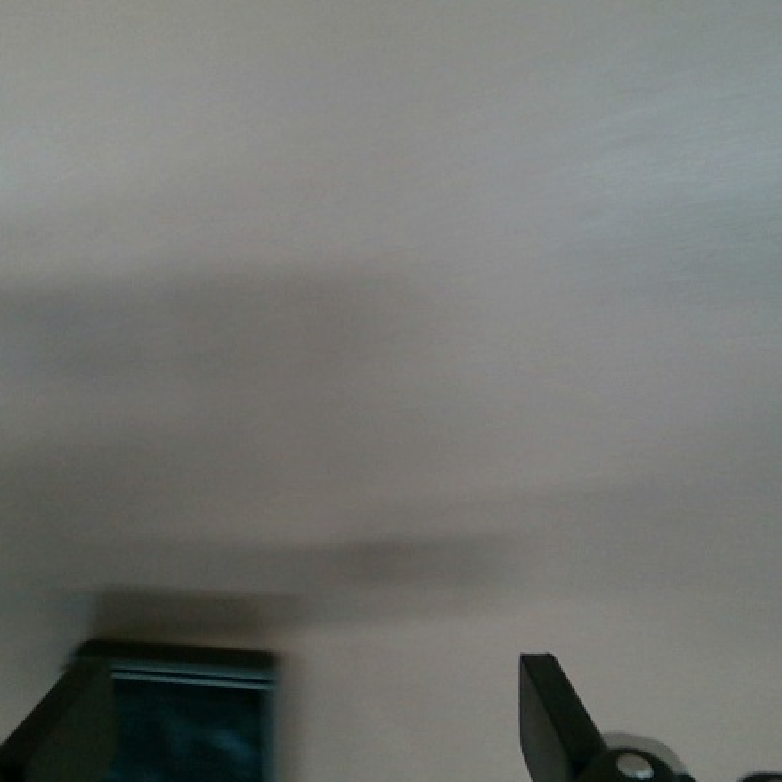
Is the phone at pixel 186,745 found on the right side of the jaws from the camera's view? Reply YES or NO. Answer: NO
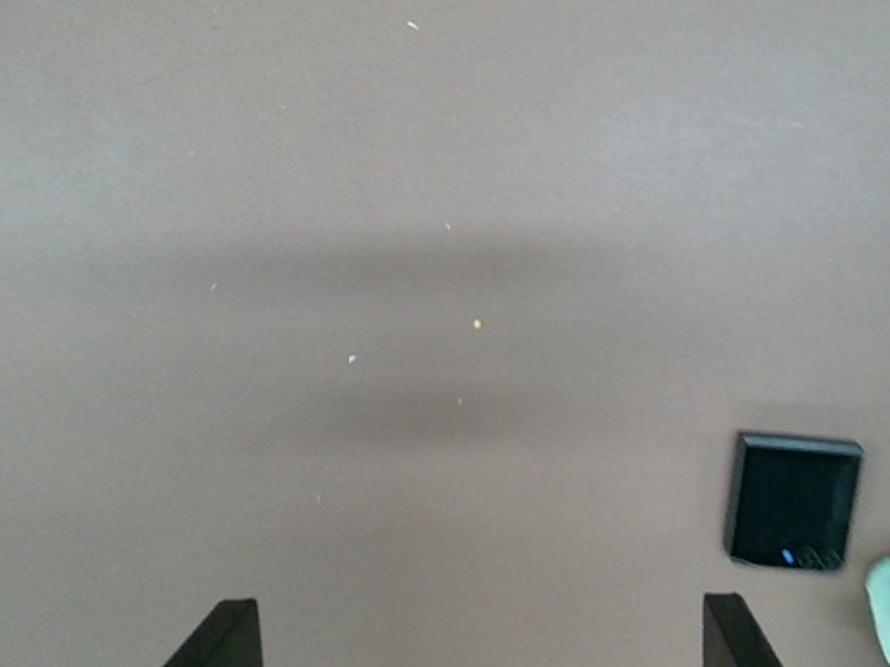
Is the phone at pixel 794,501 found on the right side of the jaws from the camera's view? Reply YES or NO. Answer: YES
